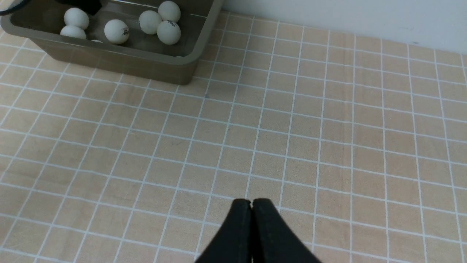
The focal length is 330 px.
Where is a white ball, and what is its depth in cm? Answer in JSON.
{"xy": [115, 29], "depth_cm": 55.7}
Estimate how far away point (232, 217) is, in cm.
10.0
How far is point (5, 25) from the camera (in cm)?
48.1
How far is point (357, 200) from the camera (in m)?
0.460
